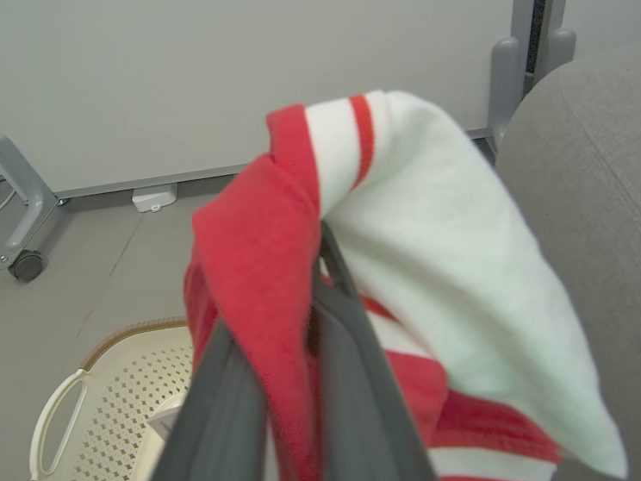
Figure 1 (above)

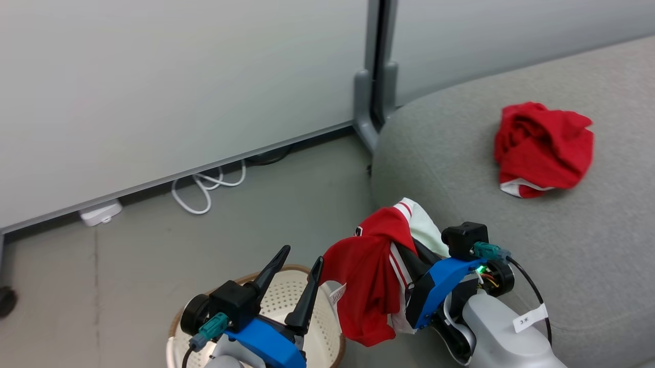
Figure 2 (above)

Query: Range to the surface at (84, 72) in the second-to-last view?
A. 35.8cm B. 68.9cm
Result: B
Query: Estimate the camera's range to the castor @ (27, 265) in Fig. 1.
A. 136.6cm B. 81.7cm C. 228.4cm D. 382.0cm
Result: B
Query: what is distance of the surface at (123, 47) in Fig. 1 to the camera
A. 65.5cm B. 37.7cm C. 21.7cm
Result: A
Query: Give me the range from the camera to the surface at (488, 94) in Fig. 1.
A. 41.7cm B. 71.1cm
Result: B
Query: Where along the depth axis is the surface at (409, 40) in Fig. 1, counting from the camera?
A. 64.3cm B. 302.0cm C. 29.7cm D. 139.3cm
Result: A
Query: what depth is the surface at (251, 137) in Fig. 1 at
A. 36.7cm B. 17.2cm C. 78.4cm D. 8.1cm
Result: C
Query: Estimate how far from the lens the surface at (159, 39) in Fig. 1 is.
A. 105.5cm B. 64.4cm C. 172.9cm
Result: B
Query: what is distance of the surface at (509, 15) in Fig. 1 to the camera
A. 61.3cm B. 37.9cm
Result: A
